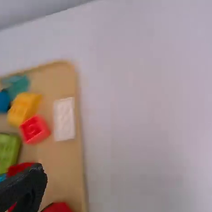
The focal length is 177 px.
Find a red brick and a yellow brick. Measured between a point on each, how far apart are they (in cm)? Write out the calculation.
Red brick: pixel (35, 129), depth ≈ 25.8 cm
Yellow brick: pixel (24, 109), depth ≈ 27.4 cm
Gap in the image plane ≈ 4.0 cm
Depth gap = 27.4 − 25.8 = 1.6 cm
Distance = √(gap in the image plane² + depth gap²) = √(4.0² + 1.6²) = 4.3 cm
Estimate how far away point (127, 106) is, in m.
0.27
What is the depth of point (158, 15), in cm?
30.5
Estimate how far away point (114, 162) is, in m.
0.25
